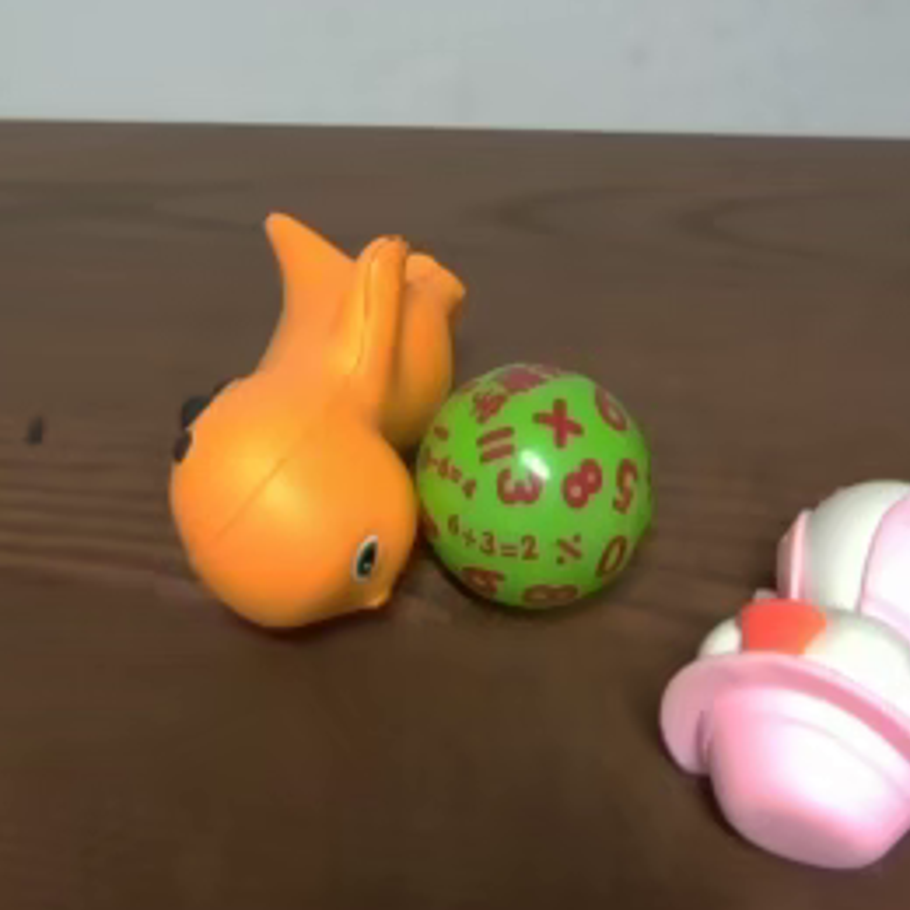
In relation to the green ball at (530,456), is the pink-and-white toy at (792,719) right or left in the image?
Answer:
right
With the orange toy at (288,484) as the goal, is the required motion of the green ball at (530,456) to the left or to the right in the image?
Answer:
left
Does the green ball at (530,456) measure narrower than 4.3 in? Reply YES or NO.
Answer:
YES
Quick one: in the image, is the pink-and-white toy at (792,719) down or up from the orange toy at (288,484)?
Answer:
down
